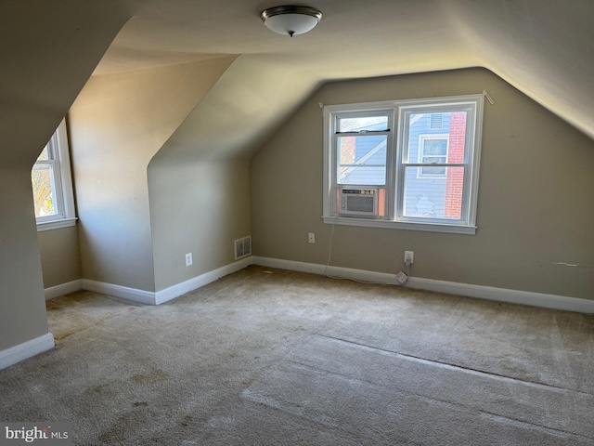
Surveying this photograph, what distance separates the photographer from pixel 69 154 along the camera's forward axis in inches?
150

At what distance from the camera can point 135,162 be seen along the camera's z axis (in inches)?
136

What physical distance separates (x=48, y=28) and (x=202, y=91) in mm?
1334

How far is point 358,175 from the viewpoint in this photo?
4.17 m

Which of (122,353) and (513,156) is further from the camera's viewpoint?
(513,156)

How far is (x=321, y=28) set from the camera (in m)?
2.32

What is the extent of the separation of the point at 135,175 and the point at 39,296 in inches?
48.6

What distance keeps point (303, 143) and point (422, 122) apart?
1246 mm

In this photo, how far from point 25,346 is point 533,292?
13.0 feet

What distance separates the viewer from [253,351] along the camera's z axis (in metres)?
2.72

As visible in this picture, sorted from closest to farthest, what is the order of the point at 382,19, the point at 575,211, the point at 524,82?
the point at 382,19 < the point at 524,82 < the point at 575,211

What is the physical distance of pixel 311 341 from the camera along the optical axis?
2871 mm

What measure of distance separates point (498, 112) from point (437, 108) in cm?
52

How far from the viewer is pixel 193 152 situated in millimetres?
3723

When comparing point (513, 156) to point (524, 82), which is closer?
point (524, 82)

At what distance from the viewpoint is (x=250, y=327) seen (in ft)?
10.2

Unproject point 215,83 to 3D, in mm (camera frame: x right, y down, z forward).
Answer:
(-614, -1055, 3025)

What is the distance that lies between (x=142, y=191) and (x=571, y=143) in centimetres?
358

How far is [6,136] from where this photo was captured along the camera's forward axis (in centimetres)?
232

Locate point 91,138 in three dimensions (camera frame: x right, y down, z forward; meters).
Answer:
(-1.90, -0.78, 3.70)

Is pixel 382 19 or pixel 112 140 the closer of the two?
pixel 382 19

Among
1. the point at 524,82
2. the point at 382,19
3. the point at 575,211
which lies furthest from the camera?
the point at 575,211

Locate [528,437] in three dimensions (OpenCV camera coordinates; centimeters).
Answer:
(110, 101, 190)
